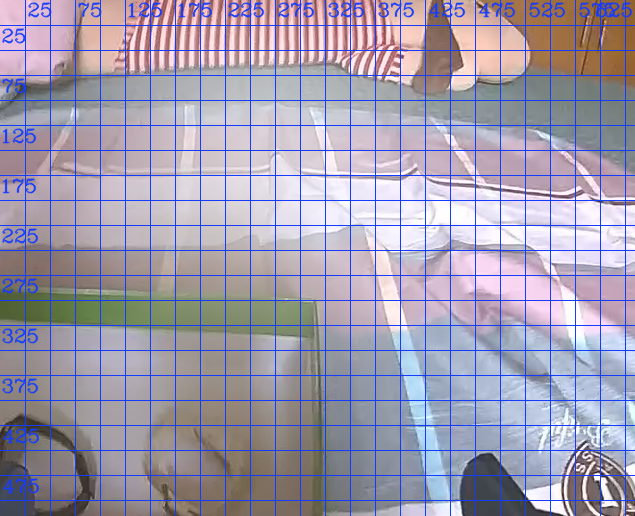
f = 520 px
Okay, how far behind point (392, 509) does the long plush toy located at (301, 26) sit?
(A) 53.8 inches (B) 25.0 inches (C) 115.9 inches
(B)
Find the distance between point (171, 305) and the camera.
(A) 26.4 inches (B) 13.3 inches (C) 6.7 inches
(B)
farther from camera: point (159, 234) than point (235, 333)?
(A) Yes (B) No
(A)
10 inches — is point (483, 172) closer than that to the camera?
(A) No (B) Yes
(A)
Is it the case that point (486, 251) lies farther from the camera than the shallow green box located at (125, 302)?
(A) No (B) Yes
(B)
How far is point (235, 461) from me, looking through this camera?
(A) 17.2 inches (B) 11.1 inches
(B)
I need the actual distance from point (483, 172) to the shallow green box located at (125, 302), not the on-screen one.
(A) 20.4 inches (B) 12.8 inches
(A)
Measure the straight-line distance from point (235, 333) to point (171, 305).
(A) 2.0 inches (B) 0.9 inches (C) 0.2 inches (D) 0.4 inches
(A)
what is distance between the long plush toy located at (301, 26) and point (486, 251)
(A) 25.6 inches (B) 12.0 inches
(A)
